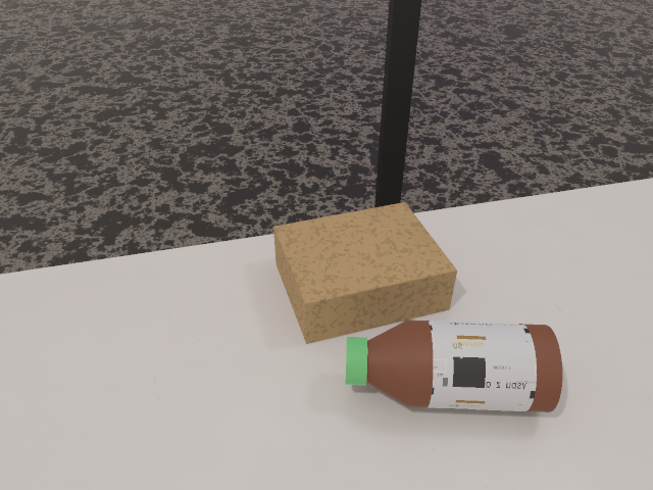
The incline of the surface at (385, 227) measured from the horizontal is 0 degrees.
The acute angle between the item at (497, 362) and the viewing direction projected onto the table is 88 degrees.
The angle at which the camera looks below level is 39 degrees.
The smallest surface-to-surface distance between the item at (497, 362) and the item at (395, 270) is 2.9 centimetres.
